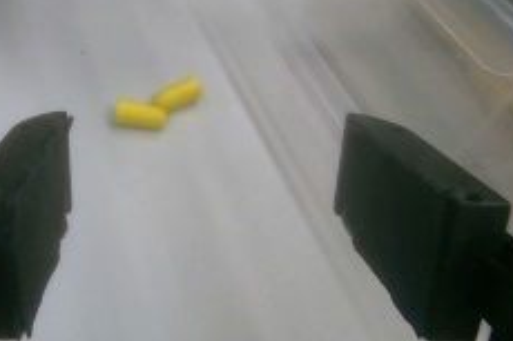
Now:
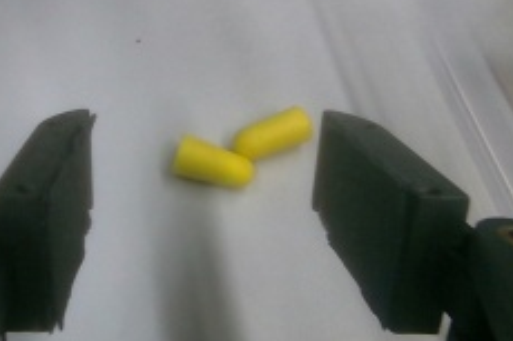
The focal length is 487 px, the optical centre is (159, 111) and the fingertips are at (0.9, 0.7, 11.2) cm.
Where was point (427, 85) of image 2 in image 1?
[276, 61]
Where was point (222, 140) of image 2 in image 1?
[145, 99]
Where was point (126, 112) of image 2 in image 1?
[79, 94]
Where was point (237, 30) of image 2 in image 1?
[148, 37]
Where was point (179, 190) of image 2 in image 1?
[120, 135]
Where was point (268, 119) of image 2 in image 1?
[174, 84]
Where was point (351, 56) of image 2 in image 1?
[225, 46]
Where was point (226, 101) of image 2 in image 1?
[145, 78]
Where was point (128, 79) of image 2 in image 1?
[78, 74]
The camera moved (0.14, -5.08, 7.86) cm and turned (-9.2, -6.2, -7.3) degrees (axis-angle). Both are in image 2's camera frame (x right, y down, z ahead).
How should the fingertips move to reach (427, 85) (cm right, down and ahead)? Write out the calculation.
In image 1: (276, 61)
Lens distortion: small
Corrected for the turn = (276, 61) rotated by (9.2, 6.2, 7.3) degrees = (349, -3)
Disparity in y = -3 - 85 = -88 px
Pixels from centre = -3 - 111 = -114 px
Depth = (focal length * move down - pixels from centre * move ahead) / disparity = (487 * (-5.08) - (-114) * 7.86) / (-88) = (-2473.96 - (-896.04)) / (-88) = -1577.92 / (-88) = 17.9 cm
Right of the camera = (x - centre x) * depth / focal length = (427 - 159) * 17.9 / 487 = 9.9 cm
Down from the camera = (y - centre y) * depth / focal length = (85 - 111) * 17.9 / 487 = -1.0 cm
Offset = (right, down, depth) - fingertips = (9.9, -1.0, 17.9) - (0.9, 0.7, 11.2) = (9.0, -1.7, 6.7) cm
Would the fingertips close on that exact spot? no
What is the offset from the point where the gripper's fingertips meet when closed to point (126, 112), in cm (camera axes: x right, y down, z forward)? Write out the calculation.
In image 1: (79, 94)
Lens distortion: small
Corrected for the turn = (79, 94) rotated by (9.2, 6.2, 7.3) degrees = (139, 9)
Disparity in y = 9 - 112 = -103 px
Pixels from centre = 9 - 111 = -102 px
Depth = (focal length * move down - pixels from centre * move ahead) / disparity = (487 * (-5.08) - (-102) * 7.86) / (-103) = (-2473.96 - (-801.72)) / (-103) = -1672.24 / (-103) = 16.2 cm
Right of the camera = (x - centre x) * depth / focal length = (126 - 159) * 16.2 / 487 = -1.1 cm
Down from the camera = (y - centre y) * depth / focal length = (112 - 111) * 16.2 / 487 = 0.0 cm
Offset = (right, down, depth) - fingertips = (-1.1, 0.0, 16.2) - (0.9, 0.7, 11.2) = (-2.0, -0.7, 5.0) cm
Would the fingertips close on that exact spot? no
